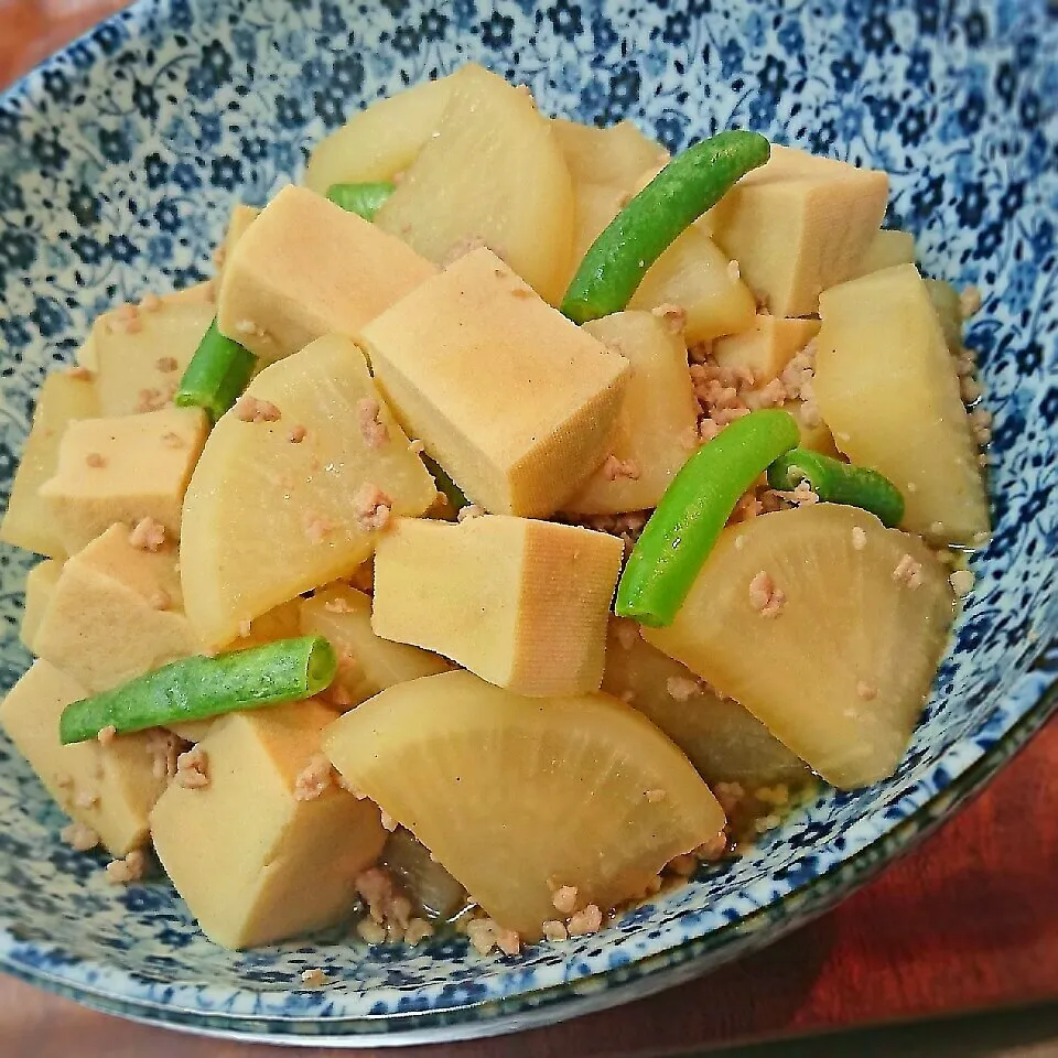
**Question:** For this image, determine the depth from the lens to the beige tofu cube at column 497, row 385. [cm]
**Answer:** About 23.2 cm.

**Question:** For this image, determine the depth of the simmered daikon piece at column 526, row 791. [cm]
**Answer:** About 22.6 cm.

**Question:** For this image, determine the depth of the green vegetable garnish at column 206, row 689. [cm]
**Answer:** About 23.7 cm.

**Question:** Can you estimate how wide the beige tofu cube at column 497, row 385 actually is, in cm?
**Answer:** About 2.7 cm.

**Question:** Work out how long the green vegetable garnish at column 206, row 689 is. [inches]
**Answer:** About 1.6 in.

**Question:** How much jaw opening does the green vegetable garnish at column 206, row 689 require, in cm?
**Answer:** About 0.9 cm.

